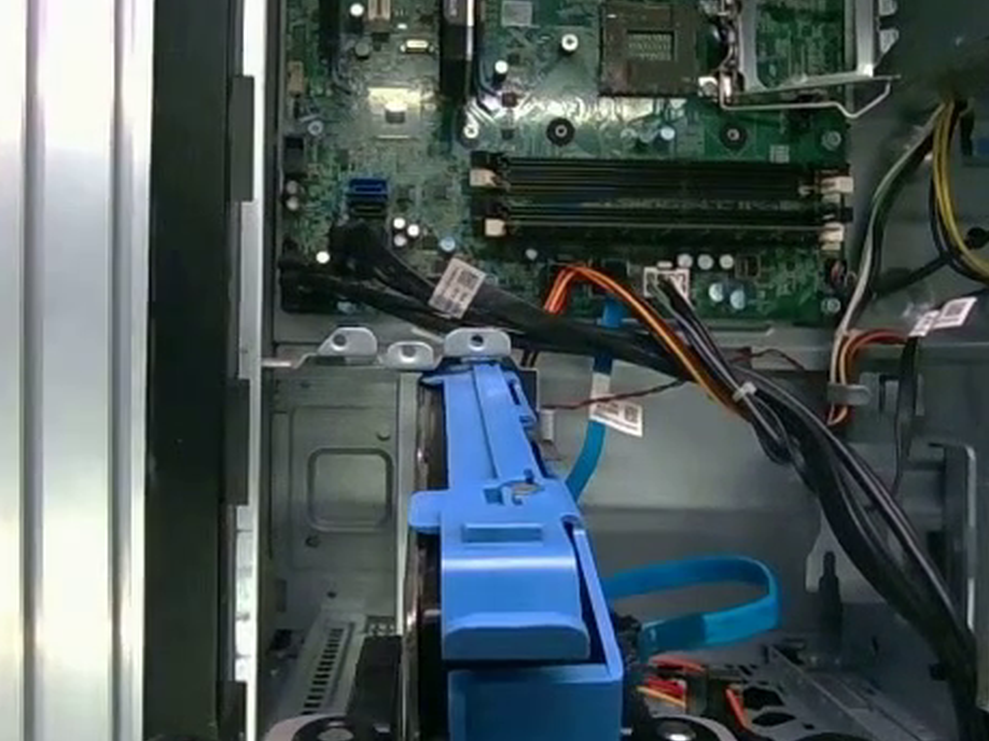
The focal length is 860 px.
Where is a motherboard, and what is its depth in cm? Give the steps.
Location: (574, 33)
Endpoints: (285, 62), (856, 74)
Size in the image = sqrt((856 - 285)^2 + (74 - 62)^2) = 571 px
Real size ≈ 23.7 cm
Distance from the camera = focal length * real size / size in the image = 860 * 23.7 / 571 = 35.7 cm
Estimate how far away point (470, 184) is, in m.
0.350
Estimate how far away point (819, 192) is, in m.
0.357
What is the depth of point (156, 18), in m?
0.209
